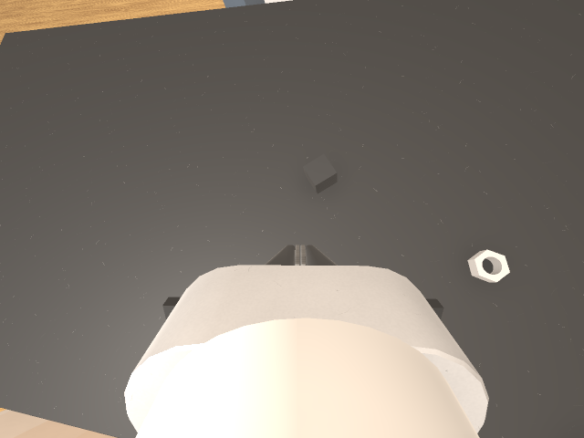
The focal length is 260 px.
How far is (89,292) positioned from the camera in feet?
1.553

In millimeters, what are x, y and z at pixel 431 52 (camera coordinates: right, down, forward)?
(254, -304, 466)

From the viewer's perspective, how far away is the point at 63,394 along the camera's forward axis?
436 millimetres

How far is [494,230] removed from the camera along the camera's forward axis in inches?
14.92

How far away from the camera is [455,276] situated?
374mm

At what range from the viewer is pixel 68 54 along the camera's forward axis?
25.32 inches

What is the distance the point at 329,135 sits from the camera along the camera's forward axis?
0.463m

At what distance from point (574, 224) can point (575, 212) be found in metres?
0.018

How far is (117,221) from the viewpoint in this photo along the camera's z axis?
500 mm

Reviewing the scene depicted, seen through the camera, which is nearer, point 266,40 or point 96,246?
point 96,246

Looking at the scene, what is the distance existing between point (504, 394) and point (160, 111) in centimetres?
75.2

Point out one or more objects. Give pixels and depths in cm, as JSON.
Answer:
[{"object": "nut", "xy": [496, 264], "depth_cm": 35.9}]

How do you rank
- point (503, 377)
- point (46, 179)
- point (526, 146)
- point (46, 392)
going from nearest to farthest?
point (503, 377), point (526, 146), point (46, 392), point (46, 179)

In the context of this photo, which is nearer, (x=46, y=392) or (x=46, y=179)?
(x=46, y=392)

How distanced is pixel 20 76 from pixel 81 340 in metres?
0.697

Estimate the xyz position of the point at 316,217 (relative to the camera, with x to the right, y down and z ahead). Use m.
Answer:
(0.041, -0.002, 0.431)

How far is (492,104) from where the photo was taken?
1.391 ft

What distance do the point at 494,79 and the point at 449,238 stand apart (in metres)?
0.289
